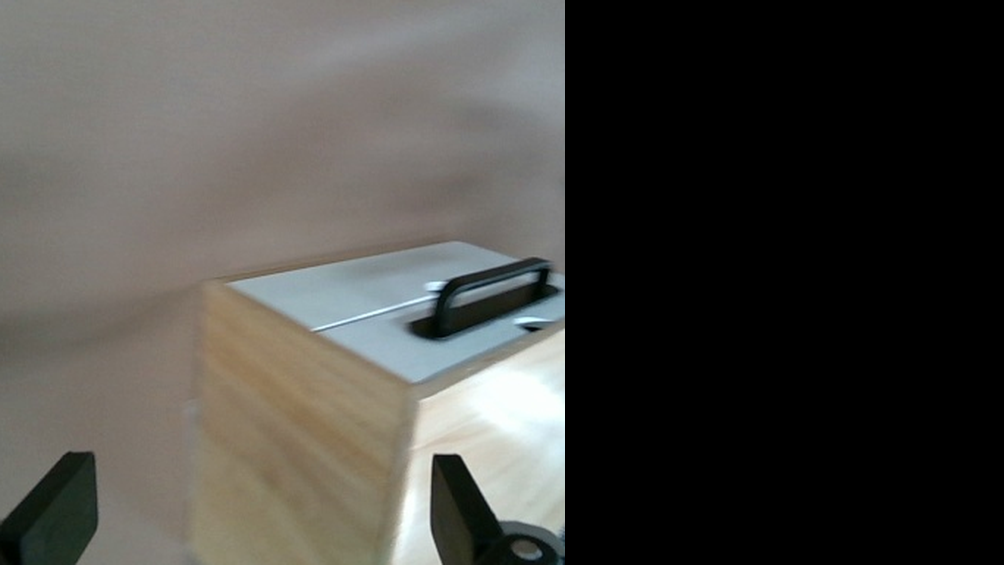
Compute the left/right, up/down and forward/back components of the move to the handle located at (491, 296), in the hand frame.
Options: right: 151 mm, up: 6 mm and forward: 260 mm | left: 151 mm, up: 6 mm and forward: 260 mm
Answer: right: 151 mm, up: 6 mm and forward: 260 mm
